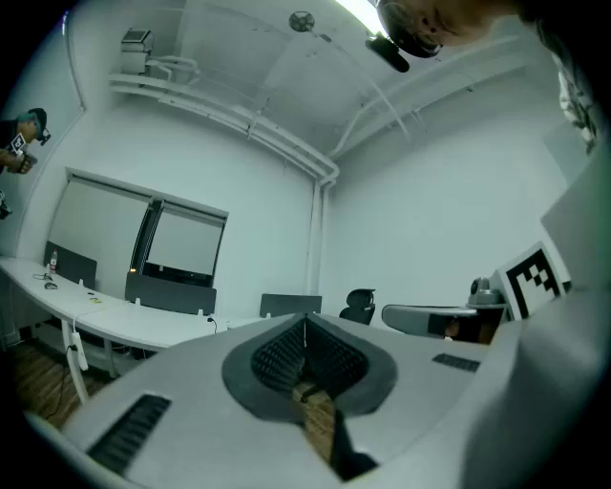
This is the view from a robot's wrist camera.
Query: Tell me if the surface at (347,124) is nearer to the camera than 1.1 m. Yes or no?
Result: No.
Query: How far does the camera sit from the surface at (419,262)? Give it in meters.
Result: Estimated at 1.22 m.
Query: How far into the scene is the surface at (360,223), counting from the camera? Give it in meters.
Result: 1.80 m.
Query: How far from the camera would you say the surface at (284,281) is? Give it in meters.
Result: Looks like 1.64 m.
Query: what depth is the surface at (391,147) at
Give it in meters.
Result: Its depth is about 1.67 m.
Query: depth of the surface at (285,265)
Give it in meters.
Result: The surface at (285,265) sits about 1.69 m away.
Query: How much distance separates the camera from the surface at (286,206)? Give it in meters.
Result: The surface at (286,206) sits about 1.84 m away.
